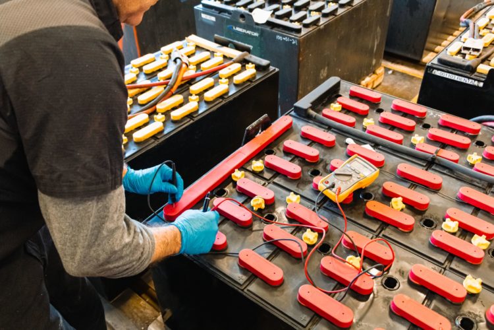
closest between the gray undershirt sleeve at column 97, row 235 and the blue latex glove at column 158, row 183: gray undershirt sleeve
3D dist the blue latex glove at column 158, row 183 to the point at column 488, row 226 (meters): 0.85
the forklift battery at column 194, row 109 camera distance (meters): 1.93
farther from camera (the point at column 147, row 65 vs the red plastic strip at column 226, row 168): point at column 147, row 65
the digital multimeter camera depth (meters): 1.58
